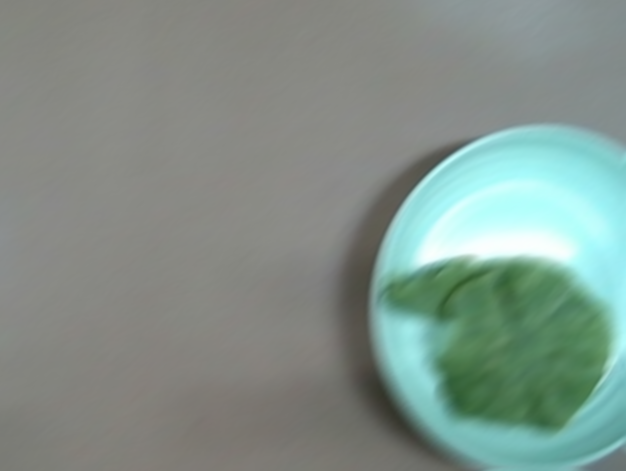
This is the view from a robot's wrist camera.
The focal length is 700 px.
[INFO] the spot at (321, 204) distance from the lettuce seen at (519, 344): 14.1 centimeters
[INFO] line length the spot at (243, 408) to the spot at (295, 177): 13.8 centimeters
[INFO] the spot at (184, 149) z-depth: 39.7 centimeters
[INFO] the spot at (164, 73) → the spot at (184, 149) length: 4.5 centimeters
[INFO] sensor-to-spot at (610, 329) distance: 44.3 centimeters
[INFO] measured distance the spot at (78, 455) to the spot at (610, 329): 32.5 centimeters
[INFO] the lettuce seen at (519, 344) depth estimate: 42.2 centimeters
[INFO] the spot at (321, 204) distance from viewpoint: 41.6 centimeters
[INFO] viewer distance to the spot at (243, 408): 39.8 centimeters
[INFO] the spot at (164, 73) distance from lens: 39.6 centimeters
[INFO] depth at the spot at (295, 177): 41.2 centimeters
